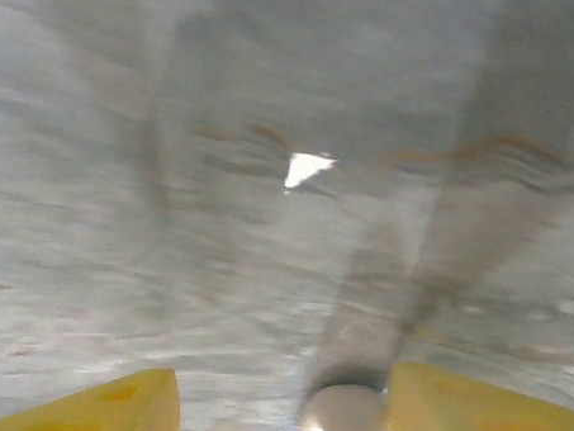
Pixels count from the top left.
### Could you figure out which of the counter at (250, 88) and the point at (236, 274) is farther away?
Probably the point at (236, 274).

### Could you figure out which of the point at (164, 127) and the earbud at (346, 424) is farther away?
Probably the earbud at (346, 424).

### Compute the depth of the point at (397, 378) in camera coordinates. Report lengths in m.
That's 0.089 meters.

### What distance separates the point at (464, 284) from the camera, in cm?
Around 8.2 centimeters.

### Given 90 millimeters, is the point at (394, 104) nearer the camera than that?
yes

